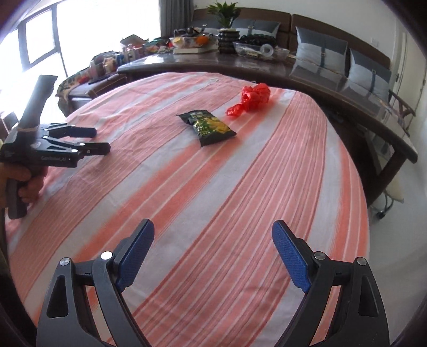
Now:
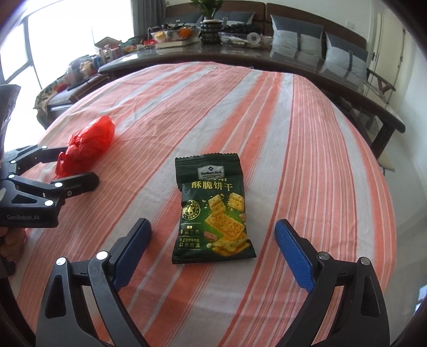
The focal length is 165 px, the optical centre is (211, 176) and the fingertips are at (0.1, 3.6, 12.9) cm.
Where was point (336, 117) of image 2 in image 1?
[327, 141]
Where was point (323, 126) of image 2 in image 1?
[302, 152]
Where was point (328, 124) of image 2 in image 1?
[310, 150]
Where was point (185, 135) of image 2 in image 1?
[154, 152]
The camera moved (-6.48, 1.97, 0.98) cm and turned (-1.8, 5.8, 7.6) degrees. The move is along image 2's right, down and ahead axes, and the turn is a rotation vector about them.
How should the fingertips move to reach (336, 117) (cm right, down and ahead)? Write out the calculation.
In image 1: (327, 141)
Lens distortion: too large to triangulate
Depth by eye ≈ 20.5 cm
Right of the camera ≈ 21.0 cm
Down from the camera ≈ -10.0 cm
From the fingertips = (right, down, depth) - fingertips = (21.0, -10.0, 20.5) - (0.1, 3.6, 12.9) = (20.9, -13.6, 7.6) cm
Between the fingers? no
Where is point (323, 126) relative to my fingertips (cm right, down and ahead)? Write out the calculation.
In image 1: (302, 152)
Lens distortion: too large to triangulate
Depth by eye ≈ 18.4 cm
Right of the camera ≈ 15.6 cm
Down from the camera ≈ -7.0 cm
From the fingertips = (right, down, depth) - fingertips = (15.6, -7.0, 18.4) - (0.1, 3.6, 12.9) = (15.5, -10.6, 5.5) cm
Between the fingers? no
